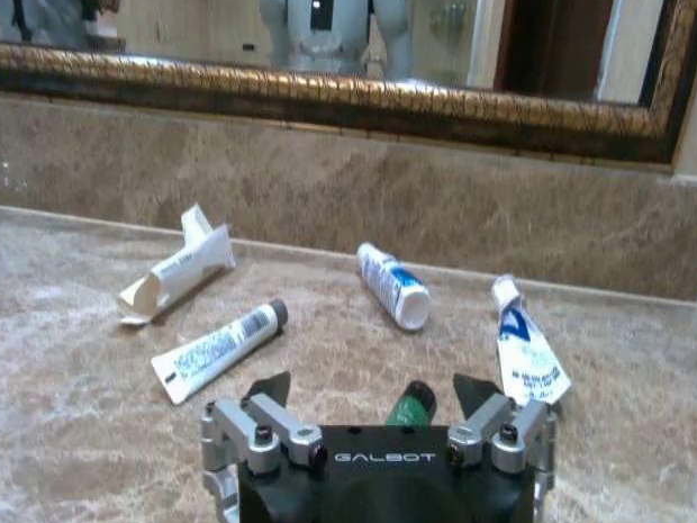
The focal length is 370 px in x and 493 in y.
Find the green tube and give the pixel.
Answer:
[412,404]

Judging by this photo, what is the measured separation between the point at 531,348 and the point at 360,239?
0.247 meters

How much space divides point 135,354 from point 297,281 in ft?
0.600

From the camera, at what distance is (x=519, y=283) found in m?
0.490

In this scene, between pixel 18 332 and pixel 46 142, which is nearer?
pixel 18 332

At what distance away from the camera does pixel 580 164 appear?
46.0cm

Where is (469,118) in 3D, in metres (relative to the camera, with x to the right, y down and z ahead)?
(0.150, -0.133, 0.454)

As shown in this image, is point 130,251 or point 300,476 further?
point 130,251

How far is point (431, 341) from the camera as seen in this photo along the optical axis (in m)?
0.353

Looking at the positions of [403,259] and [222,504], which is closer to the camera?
[222,504]

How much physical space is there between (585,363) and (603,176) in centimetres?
21.8

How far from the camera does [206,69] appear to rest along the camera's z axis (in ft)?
1.557

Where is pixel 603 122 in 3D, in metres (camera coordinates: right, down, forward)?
(0.306, -0.125, 0.434)

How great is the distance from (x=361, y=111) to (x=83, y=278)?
349 mm

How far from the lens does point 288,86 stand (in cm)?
46.7

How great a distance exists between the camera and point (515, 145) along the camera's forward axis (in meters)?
0.463

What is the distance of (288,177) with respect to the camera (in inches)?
19.86

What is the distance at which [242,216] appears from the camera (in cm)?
52.4
